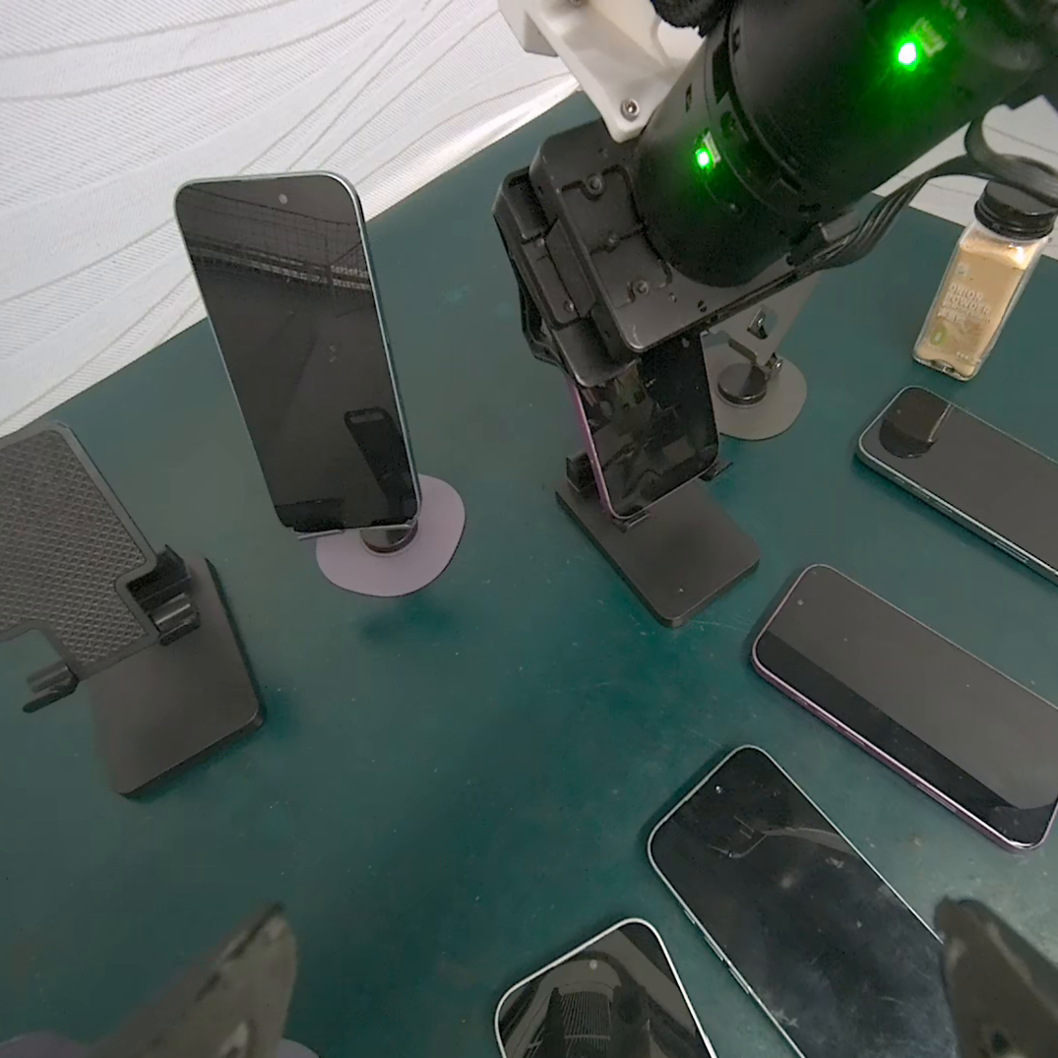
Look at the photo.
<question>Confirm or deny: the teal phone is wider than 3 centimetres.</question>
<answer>yes</answer>
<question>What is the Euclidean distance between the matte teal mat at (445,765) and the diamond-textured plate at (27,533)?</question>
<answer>Approximately 19.4 centimetres.</answer>
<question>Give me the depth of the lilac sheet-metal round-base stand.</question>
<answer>Looks like 37.6 centimetres.</answer>
